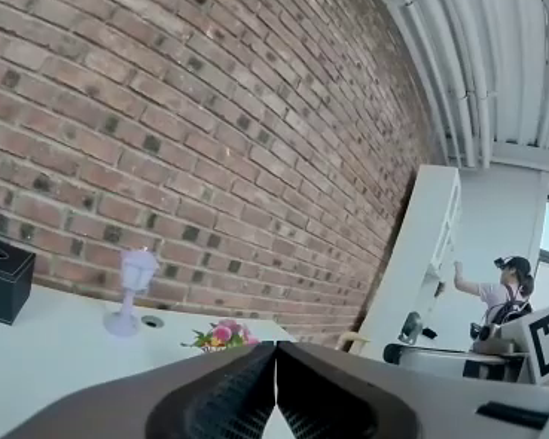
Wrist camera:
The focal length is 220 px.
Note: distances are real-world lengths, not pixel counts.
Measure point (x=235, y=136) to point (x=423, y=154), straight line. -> 1.664 metres
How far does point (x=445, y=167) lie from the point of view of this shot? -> 1.289 metres
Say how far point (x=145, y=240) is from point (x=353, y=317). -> 1.329 metres
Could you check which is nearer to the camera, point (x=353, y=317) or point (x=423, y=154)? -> point (x=353, y=317)
